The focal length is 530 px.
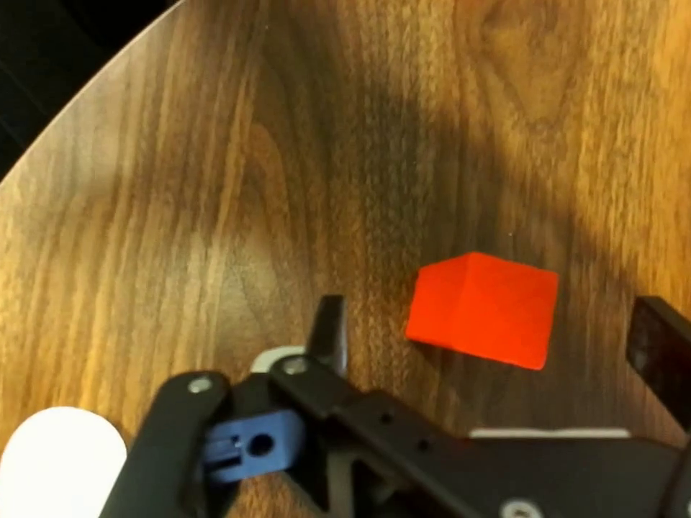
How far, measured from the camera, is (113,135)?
202 mm

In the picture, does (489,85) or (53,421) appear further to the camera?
(489,85)

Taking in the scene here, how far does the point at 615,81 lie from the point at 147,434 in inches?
9.33

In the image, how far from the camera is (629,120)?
23.2 cm

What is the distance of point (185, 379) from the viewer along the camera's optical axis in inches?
4.33

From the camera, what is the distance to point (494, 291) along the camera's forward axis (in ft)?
0.50

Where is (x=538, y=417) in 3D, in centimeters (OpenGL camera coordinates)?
(8.0, -6.6, -21.4)

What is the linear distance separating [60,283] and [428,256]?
0.14m

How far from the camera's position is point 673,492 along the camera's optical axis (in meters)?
0.07

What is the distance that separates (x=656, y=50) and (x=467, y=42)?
9.4cm

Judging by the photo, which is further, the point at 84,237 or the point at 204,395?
the point at 84,237

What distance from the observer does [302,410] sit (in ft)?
0.34

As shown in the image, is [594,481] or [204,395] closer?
[594,481]

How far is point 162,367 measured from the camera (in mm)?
197

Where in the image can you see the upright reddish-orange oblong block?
(484, 311)

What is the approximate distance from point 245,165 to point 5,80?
48.90 inches

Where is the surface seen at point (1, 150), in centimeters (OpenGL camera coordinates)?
(-72.0, 22.8, -117.2)

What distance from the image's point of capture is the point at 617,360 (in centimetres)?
22.1
